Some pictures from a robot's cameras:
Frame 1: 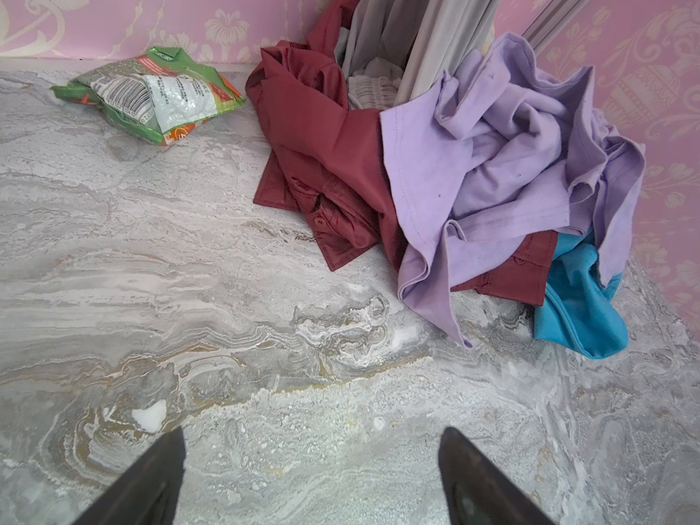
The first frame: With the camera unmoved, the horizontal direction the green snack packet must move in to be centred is right.
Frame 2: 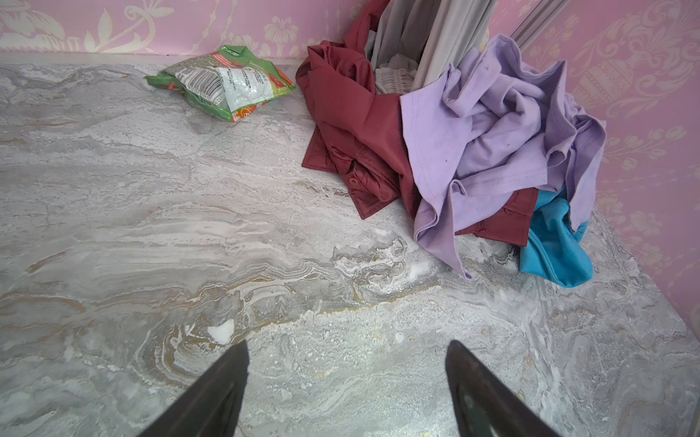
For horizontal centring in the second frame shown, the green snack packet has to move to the right.
